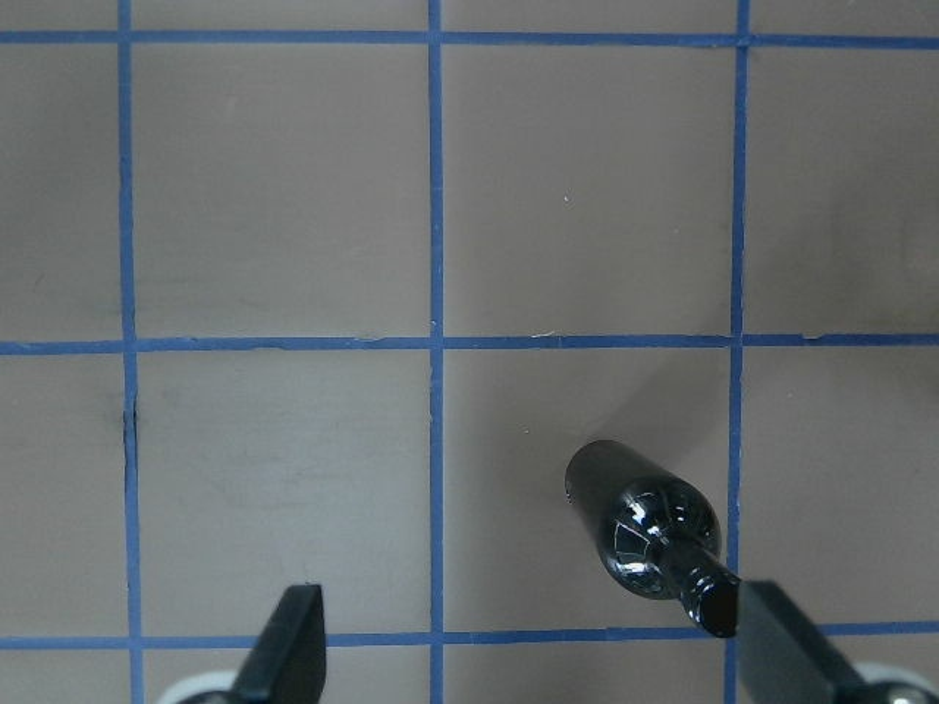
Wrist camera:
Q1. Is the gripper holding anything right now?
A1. No, the gripper's fingers are wide apart and nothing is gripped between them.

Q2. Estimate how much forward motion is left before the fingertips come level with the free bottle at [646, 537]. In mm, please. Roughly is fine.
A2. Moving straight along its axis, the tool tip reaches the level of the free bottle at [646, 537] after 208 mm.

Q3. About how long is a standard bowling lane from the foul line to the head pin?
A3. About 18 metres (60 feet)

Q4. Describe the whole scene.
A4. A glossy black bottle stands on a plain grey-brown surface marked with a grid of blue lines. Two dark gripper fingers reach in from the bottom edge, spread well apart, and the bottle's neck appears right beside the right finger. The rest of the grid looks empty.

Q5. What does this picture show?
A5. It shows a shiny black bottle on a surface with a blue grid, seen from above an open gripper.

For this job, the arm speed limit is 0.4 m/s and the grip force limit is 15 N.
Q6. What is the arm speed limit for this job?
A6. 0.4 m/s

